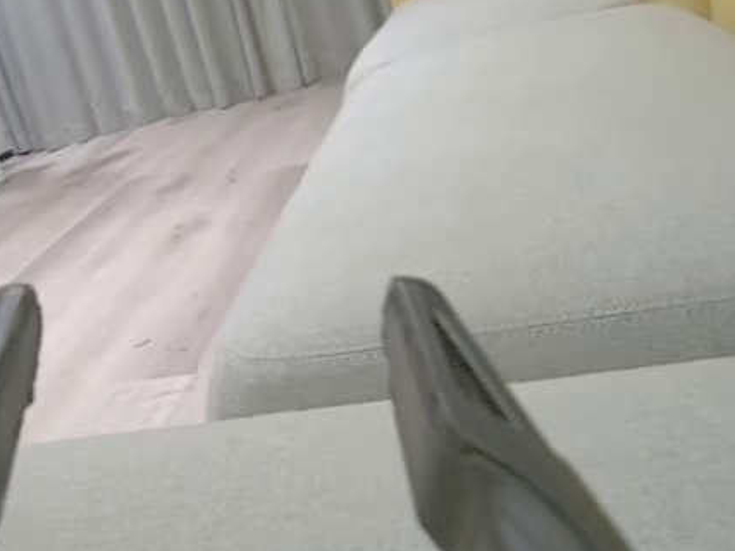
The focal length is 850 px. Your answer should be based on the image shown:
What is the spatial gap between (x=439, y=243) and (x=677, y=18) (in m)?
0.810

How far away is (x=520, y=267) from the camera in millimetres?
613

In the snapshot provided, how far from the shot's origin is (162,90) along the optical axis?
375.5 cm

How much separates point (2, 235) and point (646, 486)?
2.502 meters

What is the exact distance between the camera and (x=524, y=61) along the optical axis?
47.31 inches

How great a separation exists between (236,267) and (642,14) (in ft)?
2.850

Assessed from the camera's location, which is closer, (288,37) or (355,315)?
(355,315)

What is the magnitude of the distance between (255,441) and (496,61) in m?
0.904

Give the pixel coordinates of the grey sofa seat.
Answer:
(644, 517)

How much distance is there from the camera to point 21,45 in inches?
146.88

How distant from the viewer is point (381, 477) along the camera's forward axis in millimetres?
373

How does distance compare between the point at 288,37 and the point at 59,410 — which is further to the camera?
the point at 288,37

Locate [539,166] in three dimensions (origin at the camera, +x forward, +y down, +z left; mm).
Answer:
(742, -91, -139)

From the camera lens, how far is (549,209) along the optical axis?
0.666 meters

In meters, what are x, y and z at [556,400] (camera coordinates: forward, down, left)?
(0.420, 0.057, -0.085)

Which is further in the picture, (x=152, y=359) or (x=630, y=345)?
(x=152, y=359)

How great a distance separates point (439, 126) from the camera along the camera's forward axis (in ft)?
3.101

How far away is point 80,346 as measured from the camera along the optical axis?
155.0 cm
